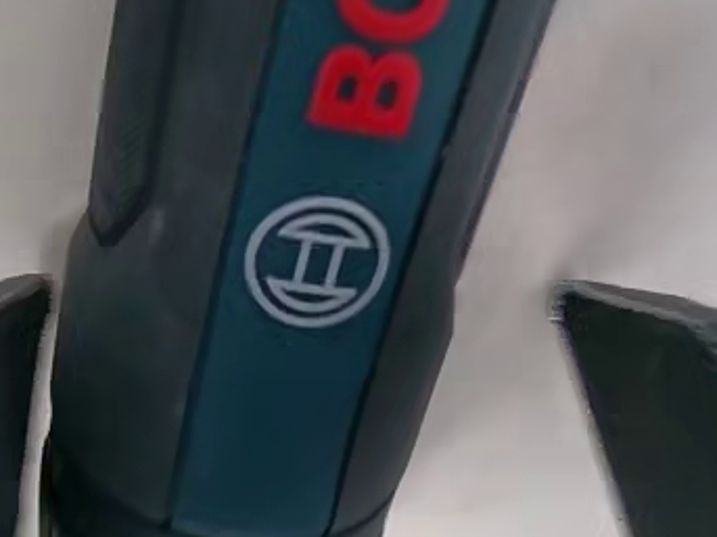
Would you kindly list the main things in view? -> A black and teal Bosch tool, two dark gripper fingers, a pale surface
Length of the straight line joining the surface at [111, 377] and the screwdriver at [316, 130]? Answer in inches. -> 1.3
Checking: how far is the screwdriver at [316, 130] from my camera right now? Answer in inches. -> 2.5
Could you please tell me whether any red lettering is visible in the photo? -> Yes, there is.
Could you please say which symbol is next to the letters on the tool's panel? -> A pale circular logo, just below the letters
Compare the depth of the surface at [611, 193] and the surface at [111, 377]. Which is farther? -> surface at [611, 193]
How far back from the lens is the surface at [86, 481]? Answer in inches. -> 3.3
